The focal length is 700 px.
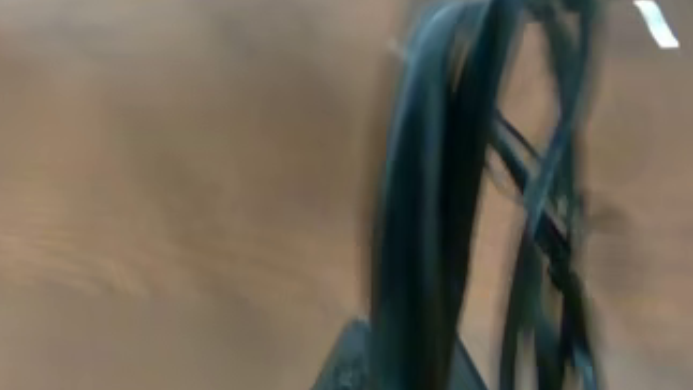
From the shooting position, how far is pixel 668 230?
430mm

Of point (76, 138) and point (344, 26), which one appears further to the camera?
point (76, 138)

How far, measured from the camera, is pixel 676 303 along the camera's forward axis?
418mm

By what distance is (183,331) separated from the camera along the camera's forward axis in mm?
573

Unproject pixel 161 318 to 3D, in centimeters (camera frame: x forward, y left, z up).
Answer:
(58.7, 14.9, -9.9)

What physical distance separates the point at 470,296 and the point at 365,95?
0.599 ft

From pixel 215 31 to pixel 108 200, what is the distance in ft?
0.607

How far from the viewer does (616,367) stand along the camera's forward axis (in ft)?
1.390

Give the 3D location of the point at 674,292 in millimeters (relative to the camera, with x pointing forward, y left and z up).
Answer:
(419, -200, -59)

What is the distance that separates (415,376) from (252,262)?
49.4 cm

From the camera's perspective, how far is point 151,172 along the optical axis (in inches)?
25.13

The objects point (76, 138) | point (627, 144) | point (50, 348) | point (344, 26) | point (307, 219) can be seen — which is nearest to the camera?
point (627, 144)

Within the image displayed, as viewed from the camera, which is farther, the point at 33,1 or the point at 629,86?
the point at 33,1

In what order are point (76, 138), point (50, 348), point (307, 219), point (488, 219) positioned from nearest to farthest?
point (488, 219)
point (307, 219)
point (50, 348)
point (76, 138)

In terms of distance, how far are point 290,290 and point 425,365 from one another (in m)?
0.467

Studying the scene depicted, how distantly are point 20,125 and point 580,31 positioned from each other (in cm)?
57.2

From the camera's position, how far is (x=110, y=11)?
0.730m

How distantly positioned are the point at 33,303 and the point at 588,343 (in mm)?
488

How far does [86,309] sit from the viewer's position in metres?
0.626

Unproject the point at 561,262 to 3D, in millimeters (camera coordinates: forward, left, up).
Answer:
(457, -142, -44)

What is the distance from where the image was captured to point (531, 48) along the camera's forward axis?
50.7cm

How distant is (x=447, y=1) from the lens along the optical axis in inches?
21.59

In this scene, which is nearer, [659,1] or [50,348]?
[659,1]
